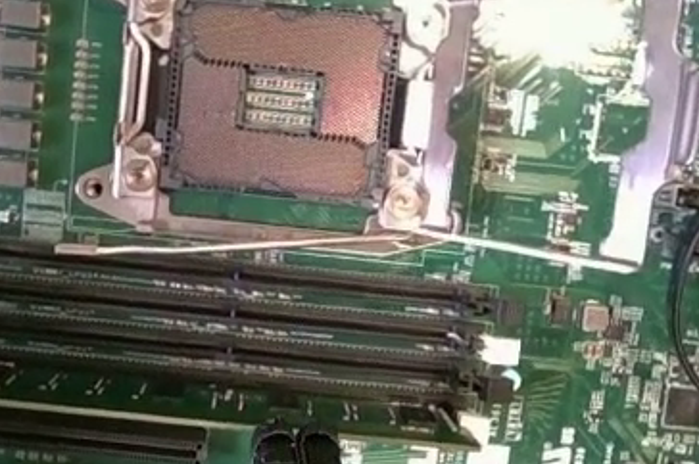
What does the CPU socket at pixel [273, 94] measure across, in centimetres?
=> 6.0
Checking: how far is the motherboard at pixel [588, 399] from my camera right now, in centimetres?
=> 20.7
